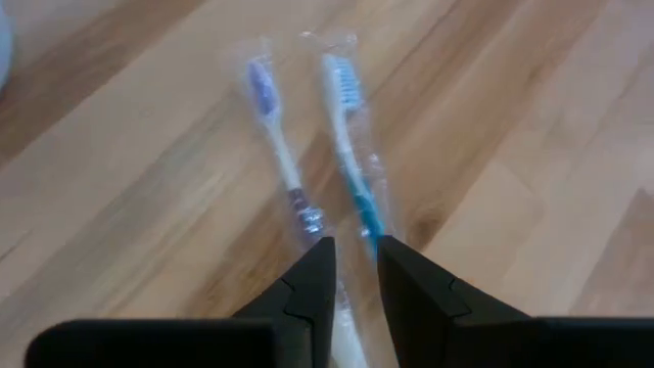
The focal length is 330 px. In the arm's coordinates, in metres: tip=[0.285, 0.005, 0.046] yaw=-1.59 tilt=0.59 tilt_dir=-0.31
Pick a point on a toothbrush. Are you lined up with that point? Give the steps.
Toothbrush: at (343, 96)
Going straight down, the gripper lands at: (328, 249)
Gap right in the picture ≈ 0.007 m
Gap up in the picture ≈ 0.081 m
Picture right, in the arm's axes = (cos(yaw), sin(yaw)) = (cos(-1.59), sin(-1.59)) = (-0.019, -1.000)
Picture up, in the arm's axes = (-sin(yaw), cos(yaw)) = (1.000, -0.019)
Move = gap right × picture right + gap up × picture up = 0.007 × (-0.019, -1.000) + 0.081 × (1.000, -0.019) = (0.081, -0.009) m
Goal = tip + move = (0.285, 0.005) + (0.081, -0.009) = (0.366, -0.004) m
Distance to move = √(0.081² + (-0.009)²) = 0.081 m
Lined up (within 0.02 m)? 0.081 ≥ 0.02, so no
